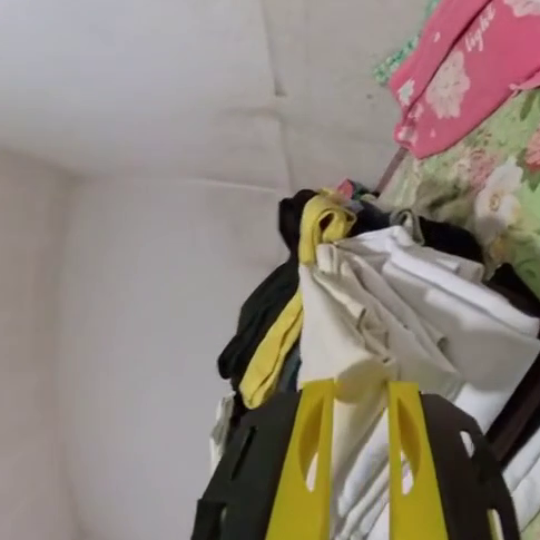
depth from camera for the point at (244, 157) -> 1.613 m
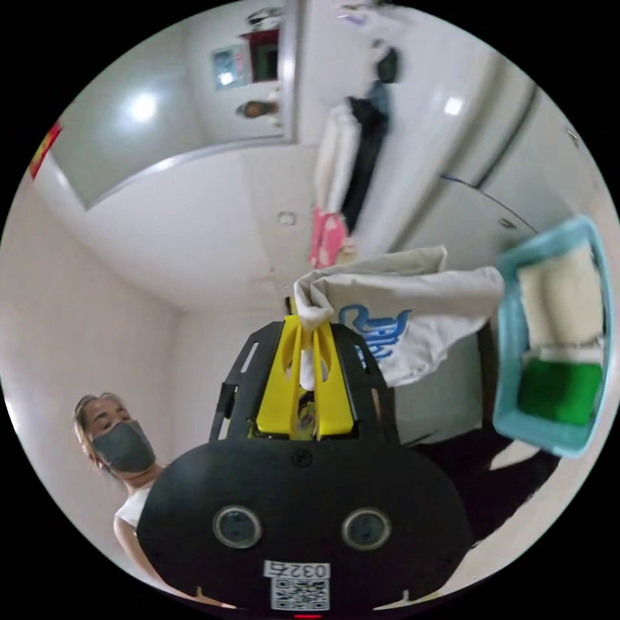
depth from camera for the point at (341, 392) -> 0.069 m
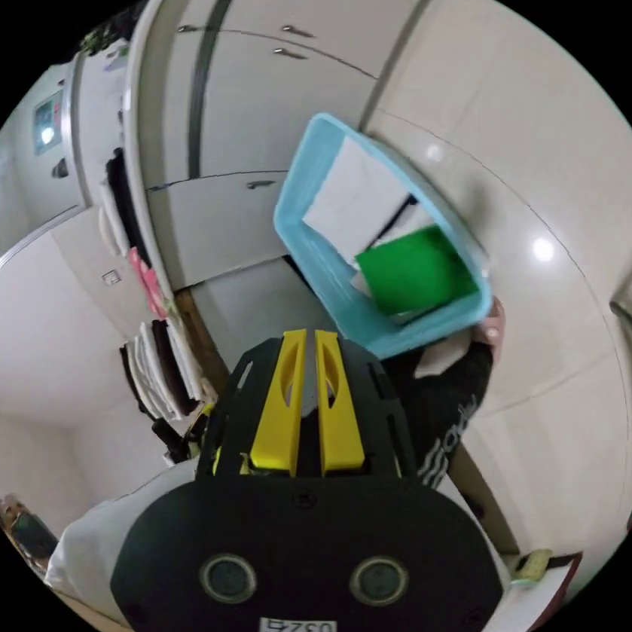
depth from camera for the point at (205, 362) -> 0.552 m
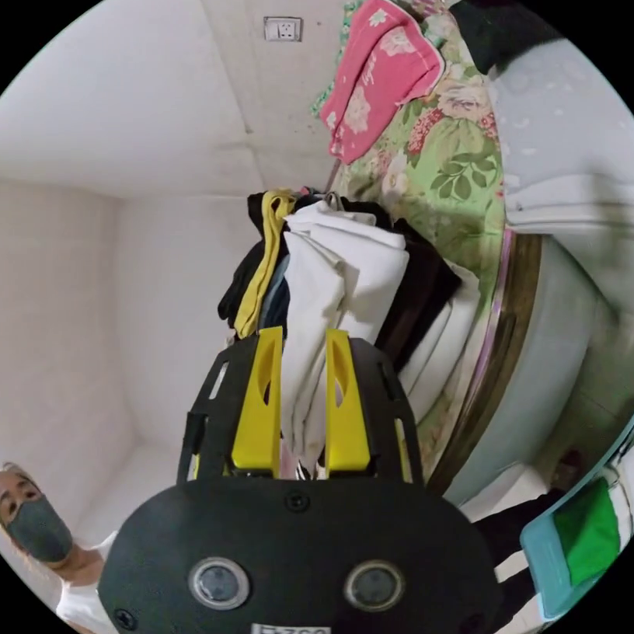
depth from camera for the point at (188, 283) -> 1.753 m
